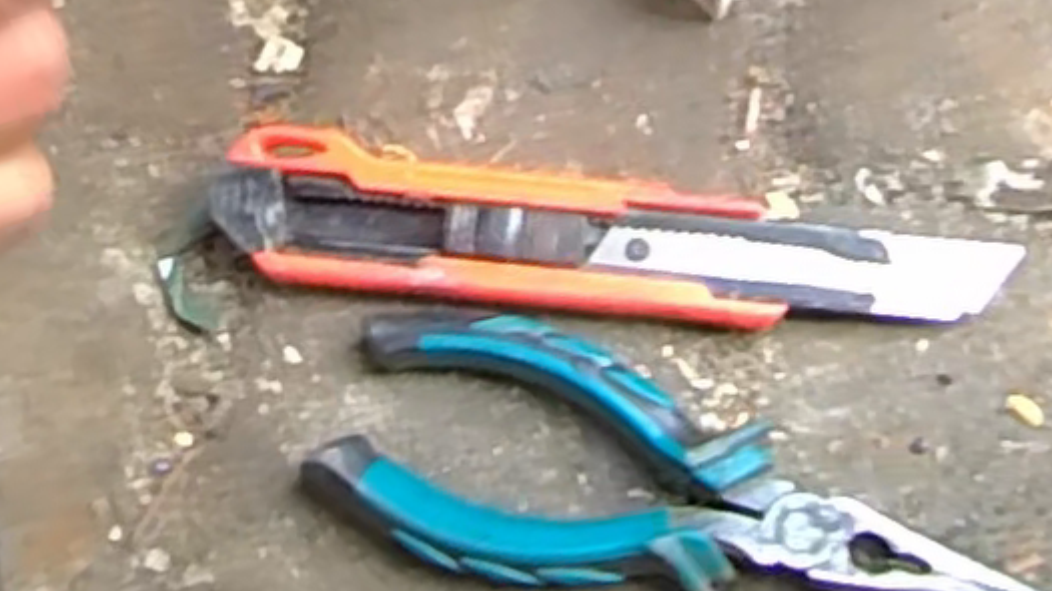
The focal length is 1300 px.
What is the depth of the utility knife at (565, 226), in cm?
30.2
